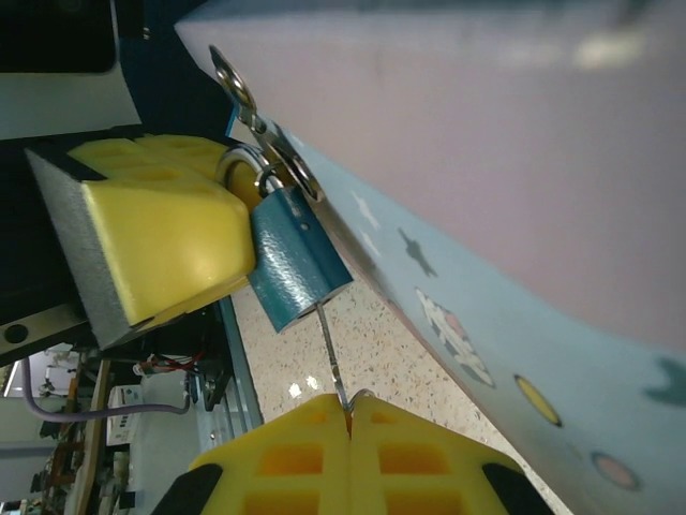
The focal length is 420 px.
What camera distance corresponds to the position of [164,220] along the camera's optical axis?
0.299 ft

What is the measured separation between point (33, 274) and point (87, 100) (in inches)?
2.30

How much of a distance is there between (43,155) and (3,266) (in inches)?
1.63

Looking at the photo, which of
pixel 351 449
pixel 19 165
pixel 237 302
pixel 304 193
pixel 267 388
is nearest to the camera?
pixel 351 449

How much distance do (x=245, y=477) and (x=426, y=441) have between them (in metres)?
0.03

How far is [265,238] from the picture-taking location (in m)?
0.09

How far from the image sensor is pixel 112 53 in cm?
13.6

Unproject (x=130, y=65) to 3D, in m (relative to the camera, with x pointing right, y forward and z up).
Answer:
(-0.320, 0.621, 0.293)

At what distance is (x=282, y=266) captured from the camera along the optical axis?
0.293 ft

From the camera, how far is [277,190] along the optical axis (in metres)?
0.09

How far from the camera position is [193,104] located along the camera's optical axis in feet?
2.22

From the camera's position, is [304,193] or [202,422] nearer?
[304,193]

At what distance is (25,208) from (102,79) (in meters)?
0.05

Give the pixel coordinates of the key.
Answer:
(333, 365)

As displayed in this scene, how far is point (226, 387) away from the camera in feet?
1.47

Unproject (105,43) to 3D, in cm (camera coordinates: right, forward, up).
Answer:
(-7.7, 13.3, 7.0)

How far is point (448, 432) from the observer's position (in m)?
0.07

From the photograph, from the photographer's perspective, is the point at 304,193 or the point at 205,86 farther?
the point at 205,86
